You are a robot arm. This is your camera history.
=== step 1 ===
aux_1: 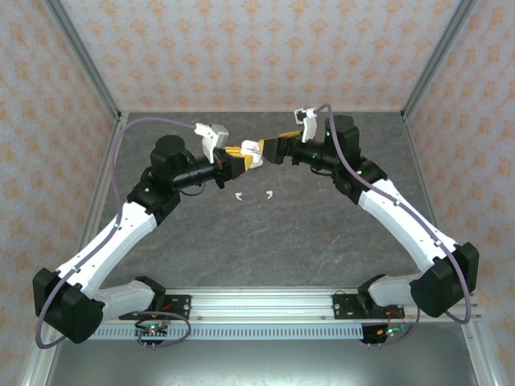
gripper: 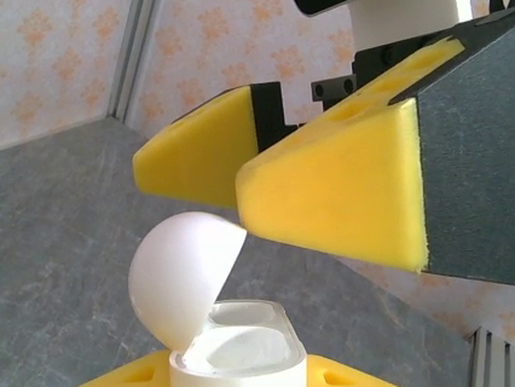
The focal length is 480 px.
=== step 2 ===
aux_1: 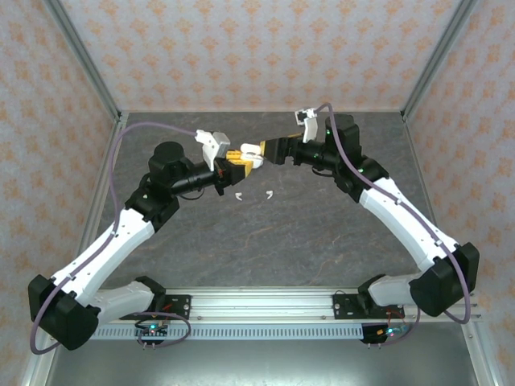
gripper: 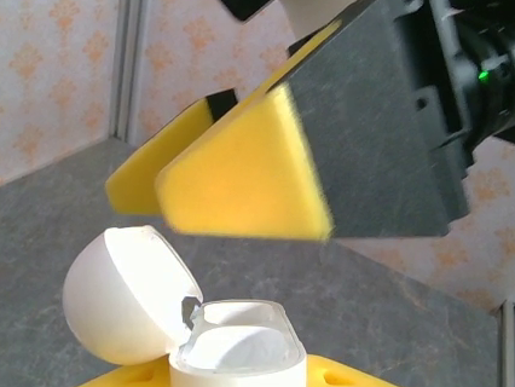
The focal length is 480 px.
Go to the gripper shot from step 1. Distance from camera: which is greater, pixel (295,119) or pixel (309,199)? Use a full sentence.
In terms of distance to the camera, between pixel (295,119) and pixel (309,199) the larger belongs to pixel (295,119).
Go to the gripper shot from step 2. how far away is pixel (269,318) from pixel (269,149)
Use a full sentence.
The real-world distance between pixel (269,149) and pixel (269,318) is approximately 3.9 cm.
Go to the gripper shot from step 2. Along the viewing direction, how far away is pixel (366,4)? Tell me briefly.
Pixel (366,4) is at a depth of 11.0 cm.
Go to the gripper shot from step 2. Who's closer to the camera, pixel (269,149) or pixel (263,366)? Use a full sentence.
Pixel (269,149) and pixel (263,366) differ in depth, and the closer of them is pixel (263,366).
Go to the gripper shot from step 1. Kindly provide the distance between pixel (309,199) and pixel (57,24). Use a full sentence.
The segment joining pixel (309,199) and pixel (57,24) has a length of 69.2 cm.
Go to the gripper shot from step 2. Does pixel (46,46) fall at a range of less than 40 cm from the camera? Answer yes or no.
No
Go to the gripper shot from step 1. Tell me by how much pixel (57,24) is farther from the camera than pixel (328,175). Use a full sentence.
The depth gap between pixel (328,175) and the farther pixel (57,24) is 57.7 cm.
